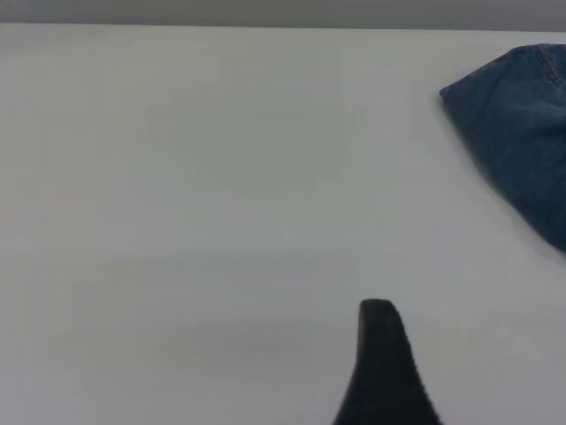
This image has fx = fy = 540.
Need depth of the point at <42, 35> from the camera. About 68.4 centimetres from the camera.
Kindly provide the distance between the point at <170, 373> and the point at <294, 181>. They're about 22.8 centimetres apart.
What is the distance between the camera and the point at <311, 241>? Roughly 52.0 centimetres.
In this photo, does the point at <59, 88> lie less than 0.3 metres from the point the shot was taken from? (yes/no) no
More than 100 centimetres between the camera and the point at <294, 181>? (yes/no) no
